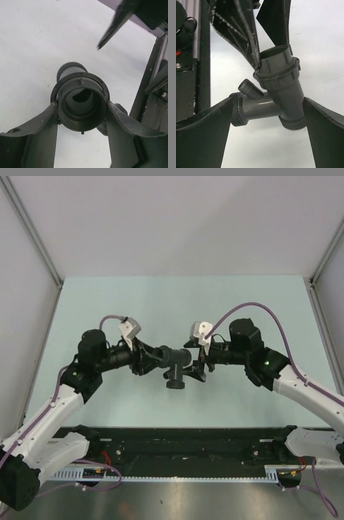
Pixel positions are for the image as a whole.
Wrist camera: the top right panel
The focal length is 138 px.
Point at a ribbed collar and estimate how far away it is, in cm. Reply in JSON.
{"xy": [278, 71], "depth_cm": 17.2}
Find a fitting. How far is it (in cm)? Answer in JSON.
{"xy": [291, 94], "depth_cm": 19.3}
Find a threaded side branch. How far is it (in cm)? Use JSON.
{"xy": [238, 109], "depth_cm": 20.7}
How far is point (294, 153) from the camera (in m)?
0.348
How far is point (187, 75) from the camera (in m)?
0.401
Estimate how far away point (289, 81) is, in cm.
18.1
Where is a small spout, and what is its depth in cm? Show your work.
Position in the image: (250, 89)
Edges: (241, 83), (260, 99)
Size in pixels = sqrt((260 - 241)^2 + (99 - 83)^2) = 25 px
Real size: about 3.7 cm
Distance from the camera = focal length * real size / size in pixels = 138 * 3.7 / 25 = 20.4 cm
